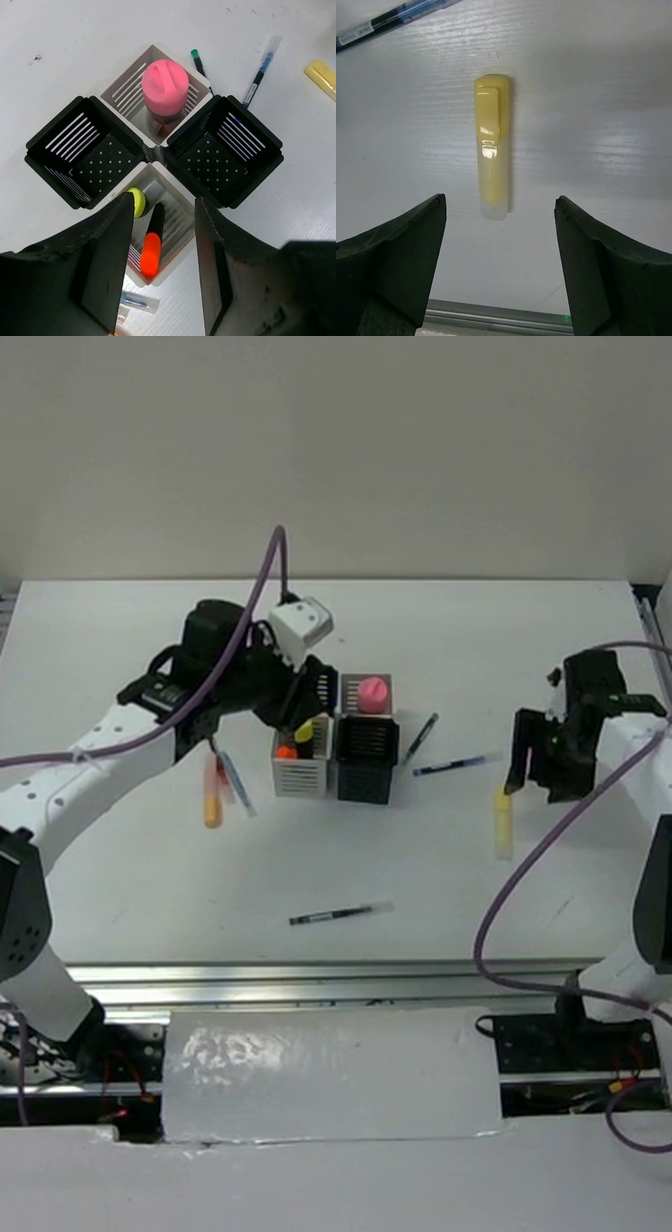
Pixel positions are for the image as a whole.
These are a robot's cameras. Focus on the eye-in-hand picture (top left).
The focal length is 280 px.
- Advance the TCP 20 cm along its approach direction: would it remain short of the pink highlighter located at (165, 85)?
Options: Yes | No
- No
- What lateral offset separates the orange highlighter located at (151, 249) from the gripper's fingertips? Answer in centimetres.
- 1.4 cm left.
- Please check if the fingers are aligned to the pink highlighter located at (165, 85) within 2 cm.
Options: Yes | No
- Yes
